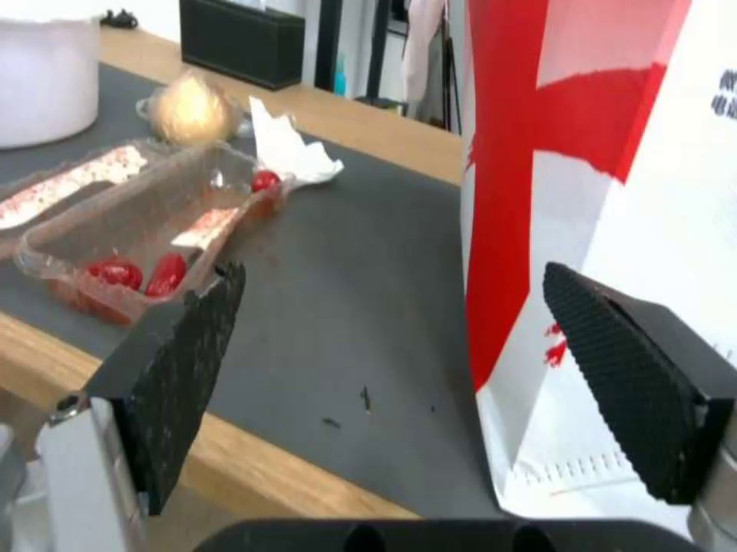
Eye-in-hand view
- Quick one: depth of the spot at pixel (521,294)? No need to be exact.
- 18 cm
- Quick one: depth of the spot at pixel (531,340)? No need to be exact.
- 18 cm
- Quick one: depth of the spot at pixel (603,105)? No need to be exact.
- 15 cm
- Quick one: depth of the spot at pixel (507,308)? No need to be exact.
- 19 cm
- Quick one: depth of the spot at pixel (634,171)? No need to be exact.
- 14 cm
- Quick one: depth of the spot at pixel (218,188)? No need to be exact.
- 38 cm
